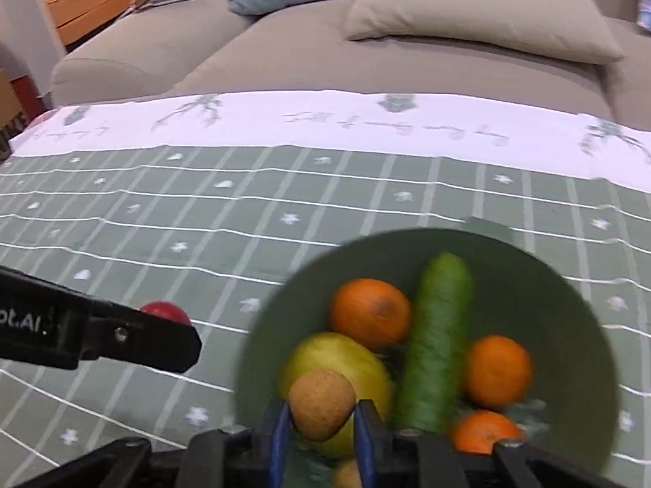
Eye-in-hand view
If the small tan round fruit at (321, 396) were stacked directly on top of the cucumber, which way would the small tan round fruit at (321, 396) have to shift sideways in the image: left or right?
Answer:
right
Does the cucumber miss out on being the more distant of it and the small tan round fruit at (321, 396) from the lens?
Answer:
no
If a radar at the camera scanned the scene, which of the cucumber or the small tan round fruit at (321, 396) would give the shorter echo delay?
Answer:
the small tan round fruit
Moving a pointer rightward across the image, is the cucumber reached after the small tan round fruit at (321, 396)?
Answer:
yes
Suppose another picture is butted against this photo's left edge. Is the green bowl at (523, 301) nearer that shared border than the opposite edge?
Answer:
no
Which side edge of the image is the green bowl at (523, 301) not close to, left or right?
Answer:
left
